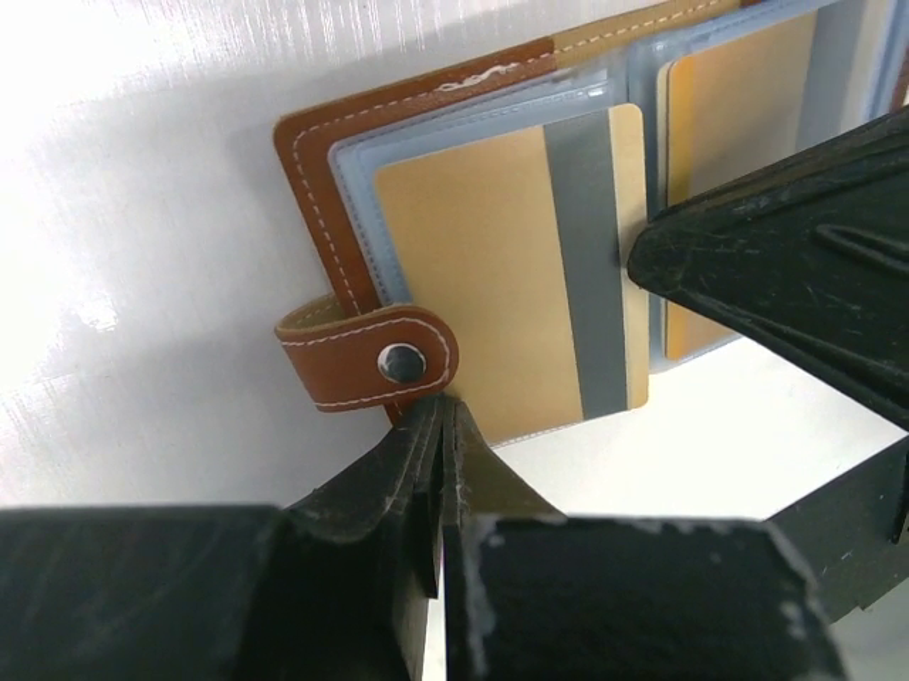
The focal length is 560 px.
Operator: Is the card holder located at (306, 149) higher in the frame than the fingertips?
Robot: yes
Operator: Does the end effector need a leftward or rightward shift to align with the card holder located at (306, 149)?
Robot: left
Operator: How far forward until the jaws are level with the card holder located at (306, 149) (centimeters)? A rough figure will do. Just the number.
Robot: 2
